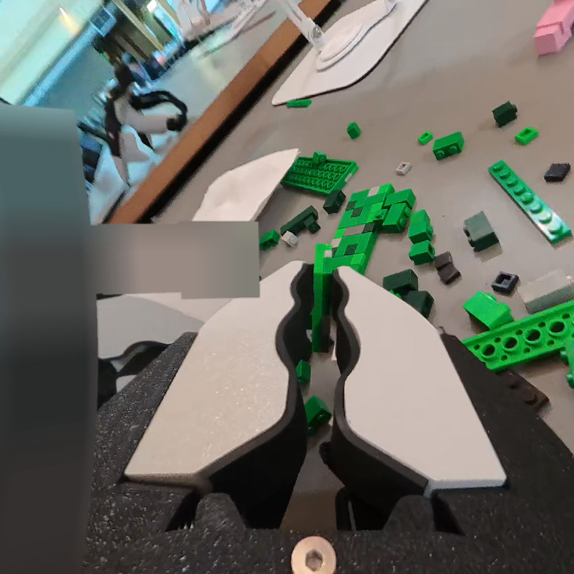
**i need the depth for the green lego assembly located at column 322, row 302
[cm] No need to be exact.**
13 cm

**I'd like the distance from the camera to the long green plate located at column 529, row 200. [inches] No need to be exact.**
6 in

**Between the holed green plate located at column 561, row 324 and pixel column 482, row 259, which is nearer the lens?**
the holed green plate located at column 561, row 324

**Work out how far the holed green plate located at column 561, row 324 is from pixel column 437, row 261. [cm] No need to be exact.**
7 cm

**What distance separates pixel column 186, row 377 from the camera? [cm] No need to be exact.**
8 cm

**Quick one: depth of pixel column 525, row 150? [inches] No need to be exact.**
7 in

